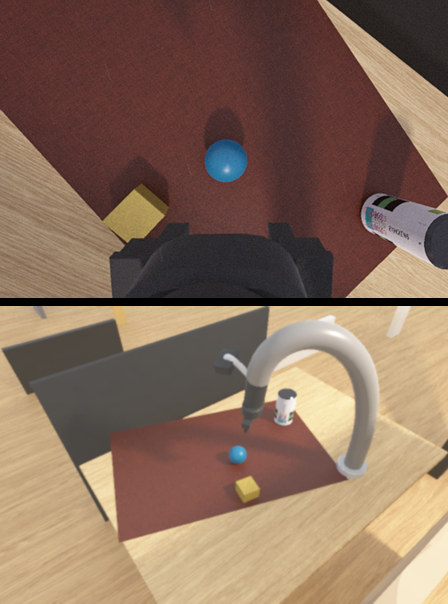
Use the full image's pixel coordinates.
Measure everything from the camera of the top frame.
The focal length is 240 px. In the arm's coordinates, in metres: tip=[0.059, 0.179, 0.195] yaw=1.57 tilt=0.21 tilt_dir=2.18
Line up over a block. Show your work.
Block: at (136, 214)
Spot straight below the gripper: (214, 183)
Offset right in the picture ≈ -0.096 m
Offset up in the picture ≈ -0.027 m
Picture right, in the arm's axes = (cos(yaw), sin(yaw)) = (cos(1.57), sin(1.57)) = (0.001, 1.000)
Picture up, in the arm's axes = (-sin(yaw), cos(yaw)) = (-1.000, 0.001)
Move = offset right * picture right + offset up * picture up = -0.096 * (0.001, 1.000) + (-0.027) * (-1.000, 0.001) = (0.027, -0.096) m
Goal = tip + move = (0.059, 0.179) + (0.027, -0.096) = (0.086, 0.083) m
Length of the move = sqrt(0.027^2 + (-0.096)^2) = 0.100 m
Already lined up (within 0.02 m)? 0.100 >= 0.02, so no
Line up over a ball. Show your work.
Ball: at (226, 160)
Spot straight below the gripper: (214, 183)
Offset right in the picture ≈ 0.011 m
Offset up in the picture ≈ 0.037 m
Picture right, in the arm's axes = (cos(yaw), sin(yaw)) = (cos(1.57), sin(1.57)) = (0.001, 1.000)
Picture up, in the arm's axes = (-sin(yaw), cos(yaw)) = (-1.000, 0.001)
Move = offset right * picture right + offset up * picture up = 0.011 * (0.001, 1.000) + 0.037 * (-1.000, 0.001) = (-0.037, 0.011) m
Goal = tip + move = (0.059, 0.179) + (-0.037, 0.011) = (0.022, 0.190) m
Length of the move = sqrt((-0.037)^2 + 0.011^2) = 0.039 m
Already lined up (within 0.02 m)? 0.039 >= 0.02, so no
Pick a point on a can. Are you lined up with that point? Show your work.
Can: at (419, 229)
Spot straight below the gripper: (214, 183)
Offset right in the picture ≈ 0.235 m
Offset up in the picture ≈ -0.044 m
Picture right, in the arm's axes = (cos(yaw), sin(yaw)) = (cos(1.57), sin(1.57)) = (0.001, 1.000)
Picture up, in the arm's axes = (-sin(yaw), cos(yaw)) = (-1.000, 0.001)
Move = offset right * picture right + offset up * picture up = 0.235 * (0.001, 1.000) + (-0.044) * (-1.000, 0.001) = (0.044, 0.235) m
Goal = tip + move = (0.059, 0.179) + (0.044, 0.235) = (0.103, 0.414) m
Length of the move = sqrt(0.044^2 + 0.235^2) = 0.239 m
Lined up (within 0.02 m)? 0.239 >= 0.02, so no
